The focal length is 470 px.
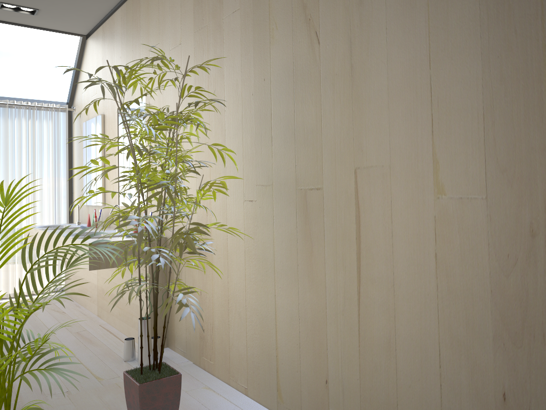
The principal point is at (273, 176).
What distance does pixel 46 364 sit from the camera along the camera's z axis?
3.03 m

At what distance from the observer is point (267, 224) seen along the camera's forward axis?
2.36m

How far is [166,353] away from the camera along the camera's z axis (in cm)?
320

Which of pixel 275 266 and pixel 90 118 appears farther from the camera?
pixel 90 118

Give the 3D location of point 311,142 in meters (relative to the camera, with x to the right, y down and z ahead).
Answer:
(0.17, -0.15, 2.10)

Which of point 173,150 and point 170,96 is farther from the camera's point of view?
point 170,96

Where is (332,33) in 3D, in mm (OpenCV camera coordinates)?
(253, -603, 1987)

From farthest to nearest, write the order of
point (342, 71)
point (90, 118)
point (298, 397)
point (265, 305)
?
1. point (90, 118)
2. point (265, 305)
3. point (298, 397)
4. point (342, 71)

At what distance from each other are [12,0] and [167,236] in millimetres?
2522

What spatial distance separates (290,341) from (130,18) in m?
2.97

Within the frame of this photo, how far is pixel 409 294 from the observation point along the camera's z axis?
1.67 metres

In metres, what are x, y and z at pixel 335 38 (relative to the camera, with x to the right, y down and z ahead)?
(0.26, -0.58, 1.97)

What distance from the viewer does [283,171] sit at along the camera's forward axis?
2.26 m

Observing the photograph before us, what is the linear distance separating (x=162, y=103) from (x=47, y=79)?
1281 cm

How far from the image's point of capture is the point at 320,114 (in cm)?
205

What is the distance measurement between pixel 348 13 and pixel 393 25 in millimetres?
253

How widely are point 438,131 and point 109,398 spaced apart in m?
2.16

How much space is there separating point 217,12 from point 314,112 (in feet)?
3.58

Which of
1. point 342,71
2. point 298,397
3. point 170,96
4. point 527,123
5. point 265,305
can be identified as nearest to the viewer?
point 527,123

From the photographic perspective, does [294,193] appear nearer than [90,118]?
Yes

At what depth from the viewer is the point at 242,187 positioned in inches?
100

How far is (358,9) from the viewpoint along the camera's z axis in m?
1.87

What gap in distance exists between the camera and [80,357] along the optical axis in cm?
315
